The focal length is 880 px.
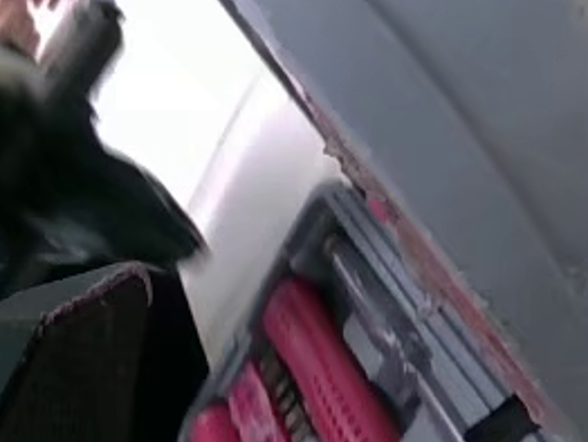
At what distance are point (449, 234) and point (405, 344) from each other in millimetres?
163

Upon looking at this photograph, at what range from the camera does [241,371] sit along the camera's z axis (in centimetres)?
30.3

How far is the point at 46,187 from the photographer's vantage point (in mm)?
281

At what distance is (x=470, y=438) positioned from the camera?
19.5 centimetres

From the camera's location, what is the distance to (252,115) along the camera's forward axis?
40.3 centimetres

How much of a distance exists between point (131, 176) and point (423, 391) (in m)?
0.113

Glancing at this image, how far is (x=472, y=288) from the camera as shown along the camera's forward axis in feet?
0.244

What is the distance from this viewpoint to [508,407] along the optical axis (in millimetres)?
185

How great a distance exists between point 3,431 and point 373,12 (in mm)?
44

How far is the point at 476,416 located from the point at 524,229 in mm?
129

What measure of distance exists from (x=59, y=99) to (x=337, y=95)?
229 millimetres

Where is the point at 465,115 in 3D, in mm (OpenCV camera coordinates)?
(14, -9, 73)

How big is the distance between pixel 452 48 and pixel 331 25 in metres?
0.011

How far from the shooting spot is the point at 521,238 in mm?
74

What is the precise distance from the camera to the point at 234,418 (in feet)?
0.990

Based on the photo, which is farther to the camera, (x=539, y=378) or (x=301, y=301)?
(x=301, y=301)

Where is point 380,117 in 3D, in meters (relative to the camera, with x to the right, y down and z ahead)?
(0.007, -0.009, 0.072)

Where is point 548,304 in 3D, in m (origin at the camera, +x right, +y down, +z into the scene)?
(0.022, 0.007, 0.075)

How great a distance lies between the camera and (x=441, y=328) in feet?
0.715
